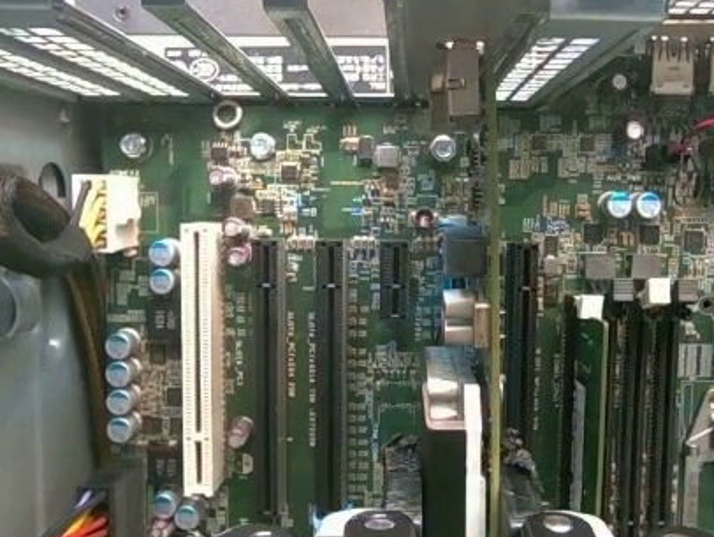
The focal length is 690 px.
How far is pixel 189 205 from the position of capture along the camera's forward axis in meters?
0.230

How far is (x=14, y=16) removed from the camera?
0.412 feet

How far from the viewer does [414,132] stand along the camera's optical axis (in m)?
0.223

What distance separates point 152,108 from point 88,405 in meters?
0.100

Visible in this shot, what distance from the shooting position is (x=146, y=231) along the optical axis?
231 millimetres

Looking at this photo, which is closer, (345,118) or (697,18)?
(697,18)

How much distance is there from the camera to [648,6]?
0.111 m

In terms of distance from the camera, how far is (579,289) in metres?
0.222

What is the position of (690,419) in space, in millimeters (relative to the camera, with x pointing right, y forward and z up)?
(112, 223, -51)

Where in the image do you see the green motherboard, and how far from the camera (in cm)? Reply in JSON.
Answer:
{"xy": [371, 176], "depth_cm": 22.5}

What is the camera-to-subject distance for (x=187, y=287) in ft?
0.725

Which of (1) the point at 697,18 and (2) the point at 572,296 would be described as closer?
(1) the point at 697,18

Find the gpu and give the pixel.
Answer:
[454, 432]

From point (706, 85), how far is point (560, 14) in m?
0.114

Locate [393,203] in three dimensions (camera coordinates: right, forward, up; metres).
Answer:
(0.012, 0.225, 0.021)

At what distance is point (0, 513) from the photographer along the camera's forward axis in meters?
0.194

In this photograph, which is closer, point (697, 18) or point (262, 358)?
point (697, 18)

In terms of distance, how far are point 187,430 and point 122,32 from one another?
0.128 m

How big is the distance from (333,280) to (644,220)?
0.103 meters
